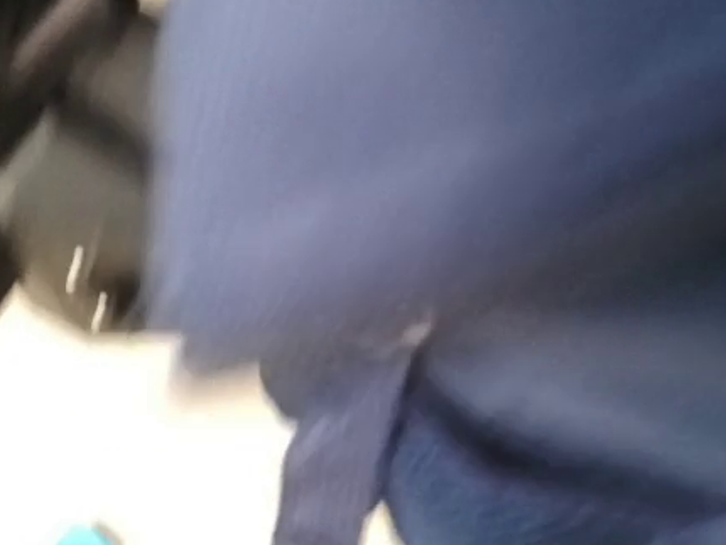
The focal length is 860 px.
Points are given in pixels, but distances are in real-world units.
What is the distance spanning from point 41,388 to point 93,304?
12.18 inches

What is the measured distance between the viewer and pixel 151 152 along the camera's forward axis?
0.579 ft

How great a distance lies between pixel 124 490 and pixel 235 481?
0.191ft

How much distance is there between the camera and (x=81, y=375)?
1.476 ft

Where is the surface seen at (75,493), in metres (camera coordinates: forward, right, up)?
(0.413, -0.146, -0.114)

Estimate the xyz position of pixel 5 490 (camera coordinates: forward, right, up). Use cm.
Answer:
(41.8, -18.7, -11.6)

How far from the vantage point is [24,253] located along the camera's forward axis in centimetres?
16.0

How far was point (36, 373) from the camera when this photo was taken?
455 mm

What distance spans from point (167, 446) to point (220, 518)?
49 mm

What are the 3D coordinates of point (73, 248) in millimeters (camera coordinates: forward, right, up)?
(166, -59, 5)

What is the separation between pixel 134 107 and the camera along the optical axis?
17.8cm

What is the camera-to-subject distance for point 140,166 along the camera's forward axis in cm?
17.4

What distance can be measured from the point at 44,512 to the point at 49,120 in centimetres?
30.3

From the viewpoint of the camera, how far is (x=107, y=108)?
17.4 centimetres

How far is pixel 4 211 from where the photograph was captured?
160mm

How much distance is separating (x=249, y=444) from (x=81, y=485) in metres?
0.090

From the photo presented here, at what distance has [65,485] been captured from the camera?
0.416 meters
